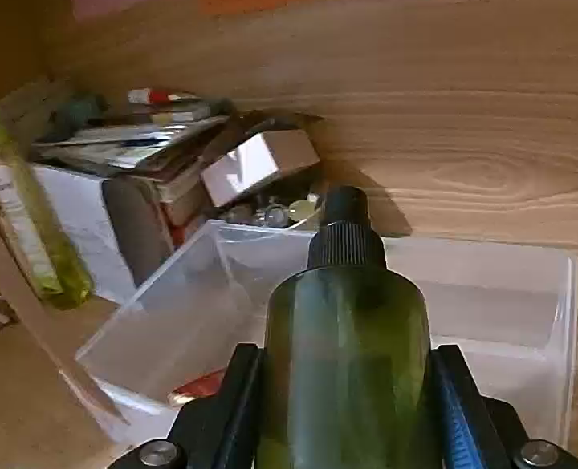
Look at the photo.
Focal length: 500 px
Operator: How far is the tall yellow bottle from where the picture was taken? Reply in plain English.
Robot: I'd estimate 41.0 cm.
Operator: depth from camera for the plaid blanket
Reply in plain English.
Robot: I'd need a view that shows the plaid blanket, and this one doesn't.
Operator: In terms of distance from the camera, does the surface at (159, 241) exceed the surface at (162, 420)?
Robot: yes
Operator: how far away is the dark green spray bottle from the camera in this shot
Reply in plain English.
Robot: That's 10.0 cm.
